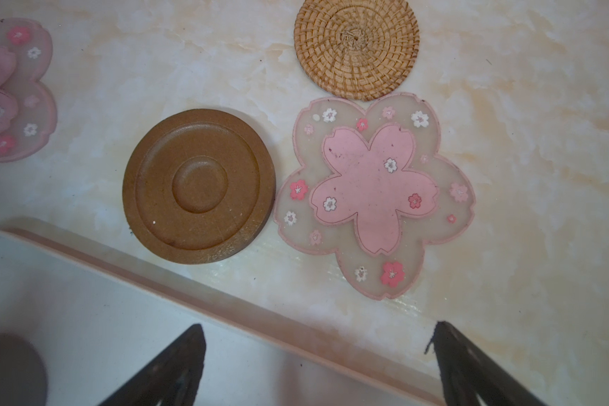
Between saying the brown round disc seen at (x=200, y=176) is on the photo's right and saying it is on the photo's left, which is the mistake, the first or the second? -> the first
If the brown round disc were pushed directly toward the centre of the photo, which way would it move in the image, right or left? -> right
